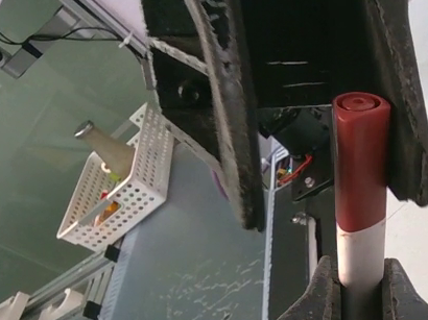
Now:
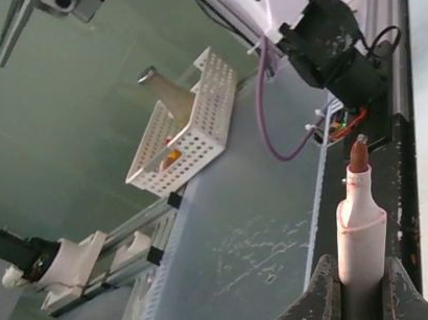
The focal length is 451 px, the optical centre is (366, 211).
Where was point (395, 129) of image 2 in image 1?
[337, 173]
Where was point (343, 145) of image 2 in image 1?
[291, 188]
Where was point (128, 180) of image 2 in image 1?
[60, 235]
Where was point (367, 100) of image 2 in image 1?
[312, 147]
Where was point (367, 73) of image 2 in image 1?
[311, 123]
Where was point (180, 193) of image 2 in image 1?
[117, 246]
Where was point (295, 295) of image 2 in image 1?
out of view
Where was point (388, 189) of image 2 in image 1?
hidden
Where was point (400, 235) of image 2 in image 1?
hidden
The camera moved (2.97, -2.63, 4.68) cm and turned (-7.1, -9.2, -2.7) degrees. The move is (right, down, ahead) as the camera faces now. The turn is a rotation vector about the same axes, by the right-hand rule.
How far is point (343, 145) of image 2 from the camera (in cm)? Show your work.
In image 1: (291, 188)
Lens distortion: small
With the camera's turn undone = (291, 188) rotated by (7.1, 9.2, 2.7) degrees = (366, 130)
Disparity in x = 366 − 343 = 23 px
Pixels from centre = 366 − 366 = 0 px
Depth = (focal length × move right − pixels from centre × move ahead) / disparity = (451 × 2.97 − 0 × 4.68) / 23 = (1339.47 − 0) / 23 = 1339.47 / 23 = 58.2 cm
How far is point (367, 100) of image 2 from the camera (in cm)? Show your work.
In image 1: (312, 147)
Lens distortion: small
With the camera's turn undone = (312, 147) rotated by (7.1, 9.2, 2.7) degrees = (389, 88)
Disparity in x = 389 − 367 = 22 px
Pixels from centre = 389 − 366 = 23 px
Depth = (focal length × move right − pixels from centre × move ahead) / disparity = (451 × 2.97 − 23 × 4.68) / 22 = (1339.47 − 107.64) / 22 = 1231.83 / 22 = 56.0 cm
